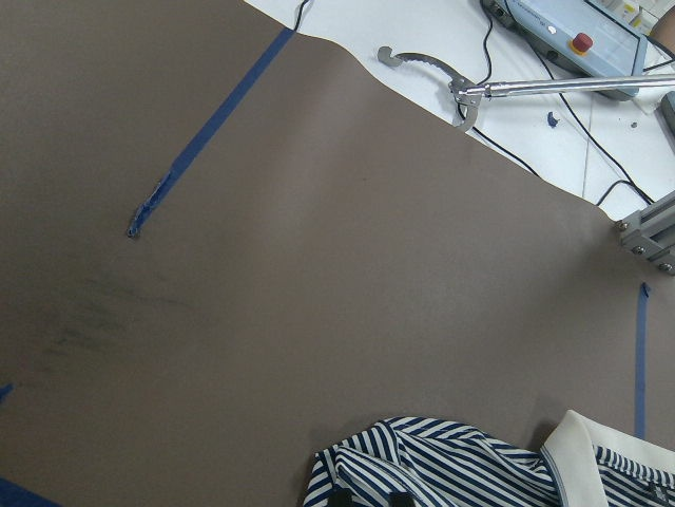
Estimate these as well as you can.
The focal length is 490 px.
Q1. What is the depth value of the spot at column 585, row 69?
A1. 76.6 cm

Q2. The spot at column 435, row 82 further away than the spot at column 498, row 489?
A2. yes

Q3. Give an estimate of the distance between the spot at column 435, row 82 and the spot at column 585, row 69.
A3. 28.3 cm

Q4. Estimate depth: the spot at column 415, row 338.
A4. 34.6 cm

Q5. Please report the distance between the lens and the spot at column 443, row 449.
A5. 31.1 cm

